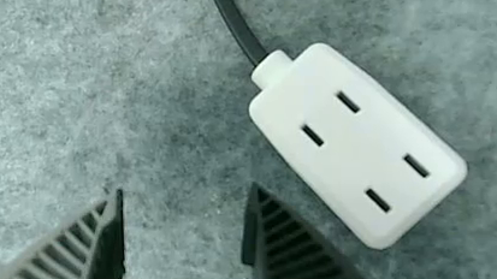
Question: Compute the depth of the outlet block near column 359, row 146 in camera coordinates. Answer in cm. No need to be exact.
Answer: 13 centimetres.

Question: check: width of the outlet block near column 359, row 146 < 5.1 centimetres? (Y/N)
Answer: Y

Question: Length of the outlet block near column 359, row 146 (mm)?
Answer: 55 millimetres end to end.

